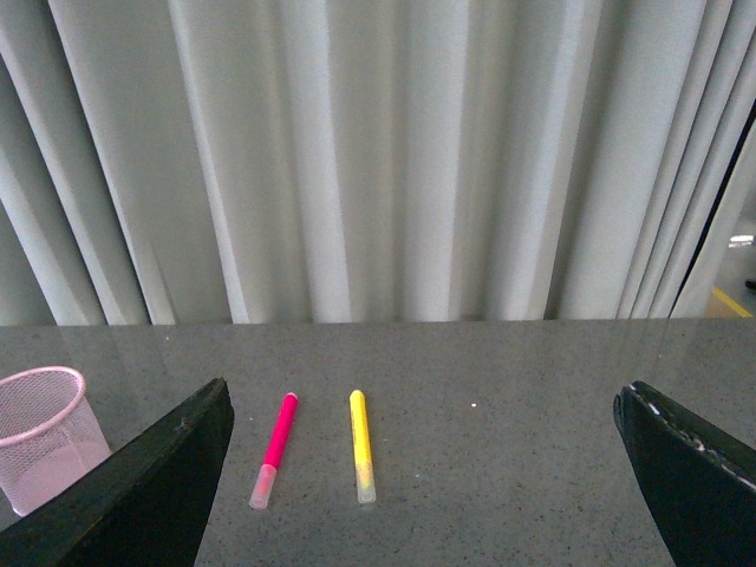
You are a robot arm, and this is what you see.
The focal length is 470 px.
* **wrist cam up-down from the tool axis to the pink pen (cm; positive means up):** -29
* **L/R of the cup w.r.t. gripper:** left
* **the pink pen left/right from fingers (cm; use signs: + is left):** +11
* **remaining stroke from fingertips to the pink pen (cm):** 21
